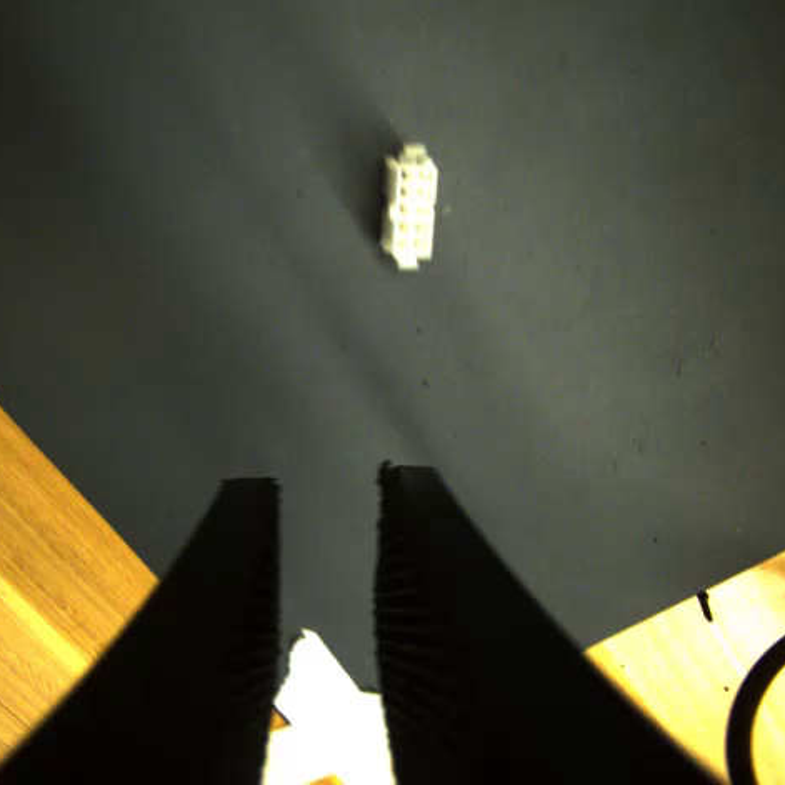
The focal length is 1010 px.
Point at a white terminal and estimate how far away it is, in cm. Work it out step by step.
Pixel: (410, 172)
Endpoints: (407, 270), (412, 144)
Size in pixels = sqrt((412 - 407)^2 + (270 - 144)^2) = 126 px
Actual size ≈ 3.3 cm
Distance = focal length * actual size / size in pixels = 1010 * 3.3 / 126 = 26.5 cm
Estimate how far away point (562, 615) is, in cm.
31.7
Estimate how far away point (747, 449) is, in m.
0.302
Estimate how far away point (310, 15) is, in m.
0.250
